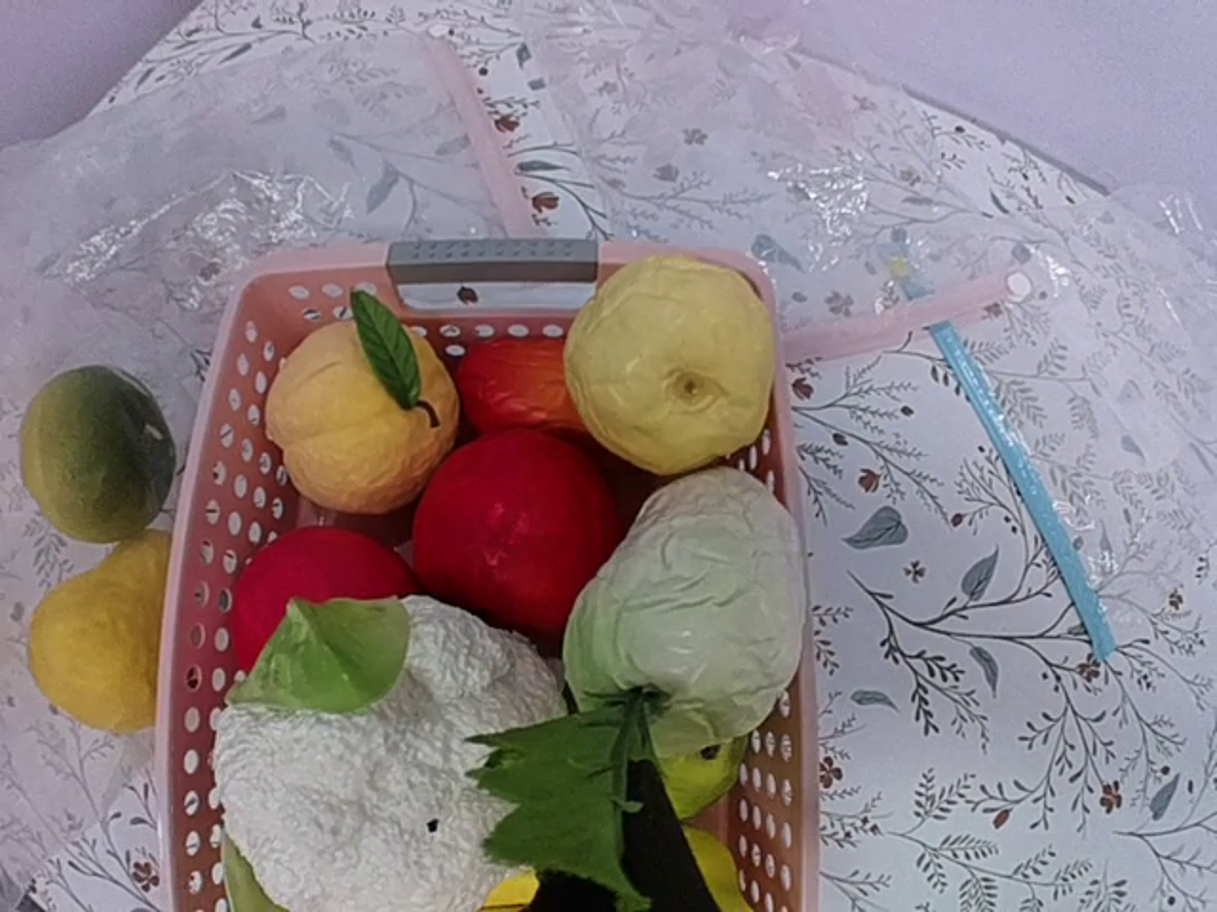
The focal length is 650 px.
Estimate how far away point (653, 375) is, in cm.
17.8
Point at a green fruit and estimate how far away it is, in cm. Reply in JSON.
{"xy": [99, 456], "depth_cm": 19.1}
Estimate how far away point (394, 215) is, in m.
0.336
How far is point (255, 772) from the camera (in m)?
0.131
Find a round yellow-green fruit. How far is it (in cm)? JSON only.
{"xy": [670, 350], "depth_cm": 17.7}
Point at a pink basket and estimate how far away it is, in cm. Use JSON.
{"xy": [238, 504], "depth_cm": 21.8}
